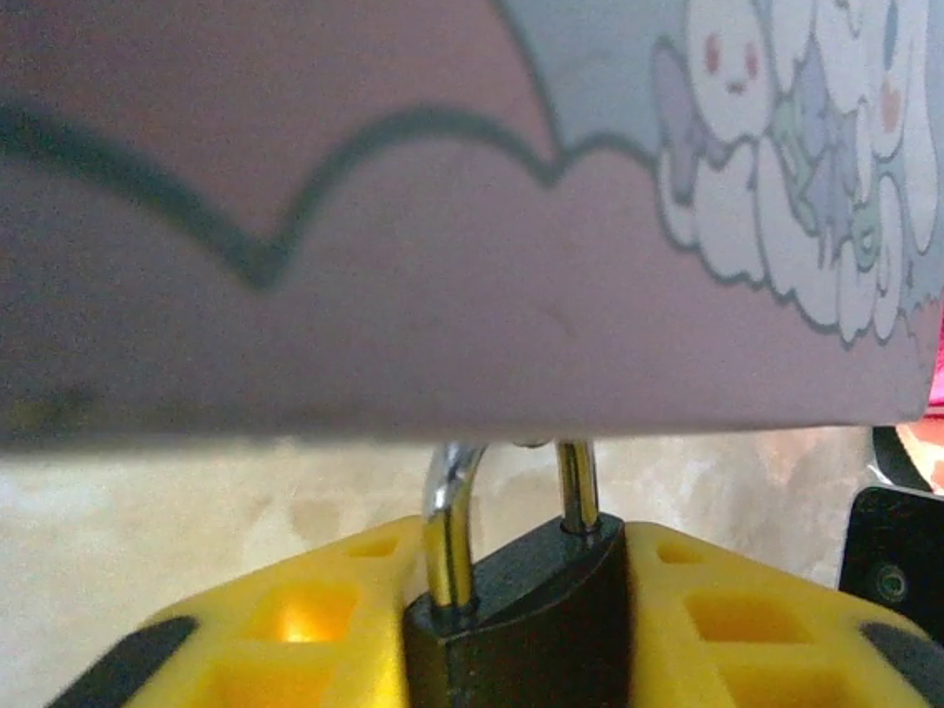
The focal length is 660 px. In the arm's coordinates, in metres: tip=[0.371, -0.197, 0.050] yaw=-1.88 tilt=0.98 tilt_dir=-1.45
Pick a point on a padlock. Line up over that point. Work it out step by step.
Padlock: pixel (526, 629)
Going straight down, the gripper lands at: (364, 496)
Error right in the picture ≈ -0.020 m (measured parallel to the ground, though from here the point appears right of the landing spot)
Error up in the picture ≈ 0.003 m
Picture right, in the arm's axes = (cos(yaw), sin(yaw)) = (cos(-1.88), sin(-1.88)) = (-0.304, -0.953)
Picture up, in the arm's axes = (-sin(yaw), cos(yaw)) = (0.953, -0.304)
Move = error right × picture right + error up × picture up = -0.020 × (-0.304, -0.953) + 0.003 × (0.953, -0.304) = (0.009, 0.018) m
Target = tip + move = (0.371, -0.197) + (0.009, 0.018) = (0.380, -0.179) m
Distance to move = √(0.009² + 0.018²) = 0.02012 m
Lined up already (within 0.02 m)? 0.02012 ≥ 0.02, so no
